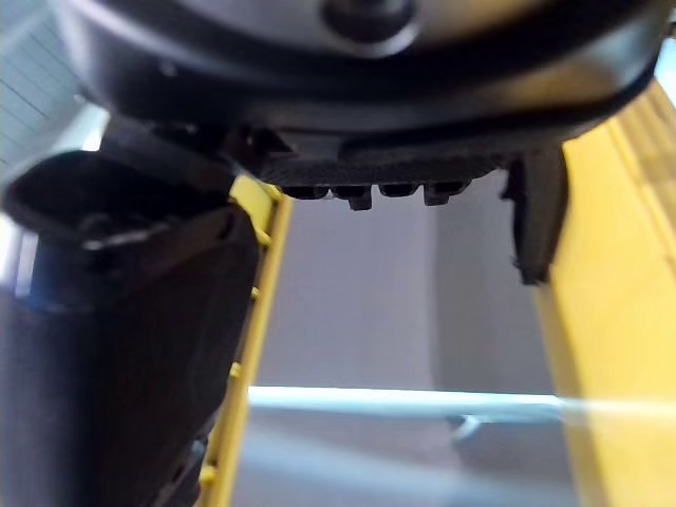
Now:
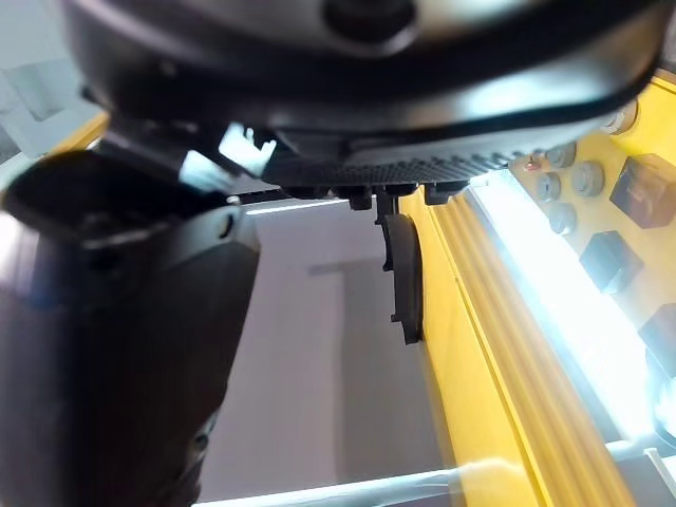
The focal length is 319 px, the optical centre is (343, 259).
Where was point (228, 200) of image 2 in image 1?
on the gripper
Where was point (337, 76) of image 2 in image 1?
on the gripper
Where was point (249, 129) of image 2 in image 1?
on the gripper
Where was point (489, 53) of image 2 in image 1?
on the gripper
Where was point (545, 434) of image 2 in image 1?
out of view
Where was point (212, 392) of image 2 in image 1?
on the gripper
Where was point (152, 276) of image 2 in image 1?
on the gripper
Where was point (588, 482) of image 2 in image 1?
out of view
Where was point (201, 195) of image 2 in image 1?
on the gripper
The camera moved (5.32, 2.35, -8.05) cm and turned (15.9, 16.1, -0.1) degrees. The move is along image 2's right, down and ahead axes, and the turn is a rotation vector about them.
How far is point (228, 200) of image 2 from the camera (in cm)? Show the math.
Match in image 1: it moves with the camera, so can't triangulate
Depth by eye ~ 7.2 cm
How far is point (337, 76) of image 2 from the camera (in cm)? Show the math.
Match in image 1: it moves with the camera, so can't triangulate
Depth by eye ~ 4.5 cm
